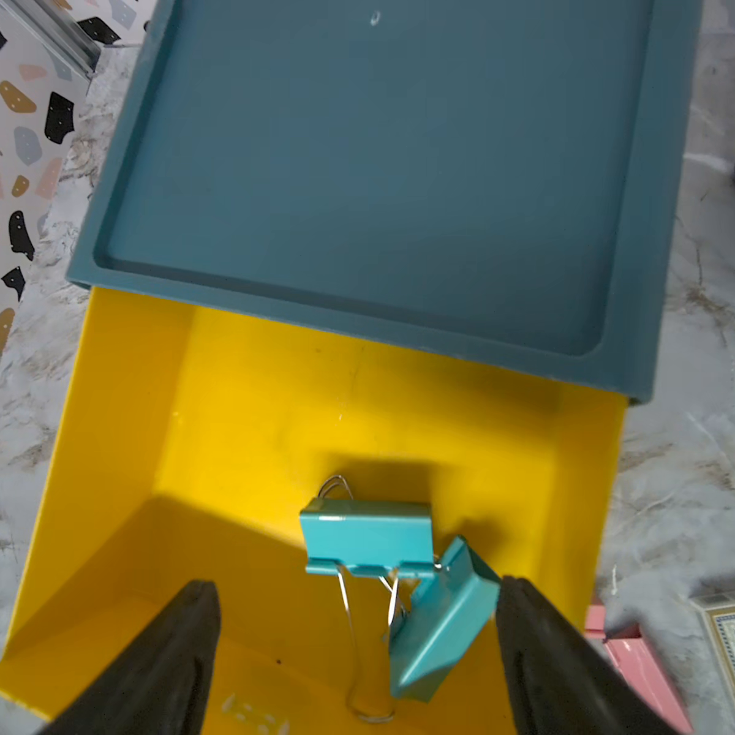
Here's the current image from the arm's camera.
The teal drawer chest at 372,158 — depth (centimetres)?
That's 12.6 centimetres.
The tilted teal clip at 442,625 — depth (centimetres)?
That's 14.1 centimetres.
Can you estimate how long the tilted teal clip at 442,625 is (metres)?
0.055 metres or so.
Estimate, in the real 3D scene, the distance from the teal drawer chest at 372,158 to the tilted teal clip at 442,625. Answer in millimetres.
145 millimetres
